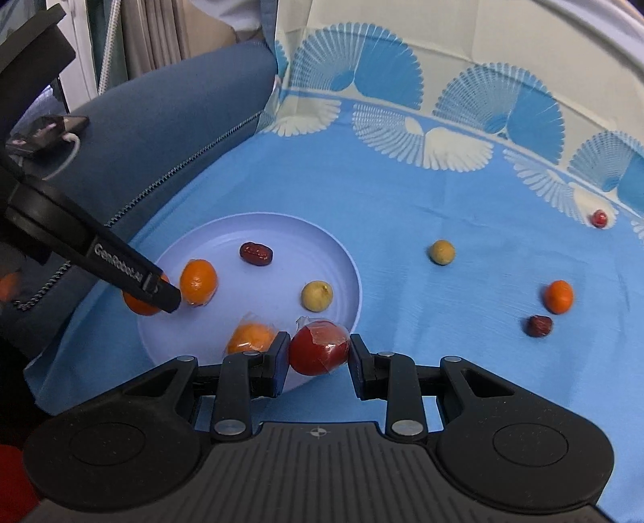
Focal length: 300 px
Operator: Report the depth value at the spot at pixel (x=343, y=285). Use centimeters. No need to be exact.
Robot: It's roughly 27cm from the lens.
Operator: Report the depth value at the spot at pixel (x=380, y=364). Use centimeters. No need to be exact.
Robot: It's roughly 10cm from the lens.
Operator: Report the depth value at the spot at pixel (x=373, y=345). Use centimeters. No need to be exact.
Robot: It's roughly 24cm from the lens.
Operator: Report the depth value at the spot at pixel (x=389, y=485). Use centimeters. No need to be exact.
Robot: It's roughly 4cm from the lens.
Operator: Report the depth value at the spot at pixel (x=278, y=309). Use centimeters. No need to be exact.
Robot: It's roughly 26cm from the lens.
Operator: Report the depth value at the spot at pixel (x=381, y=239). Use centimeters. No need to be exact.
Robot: It's roughly 33cm from the lens.
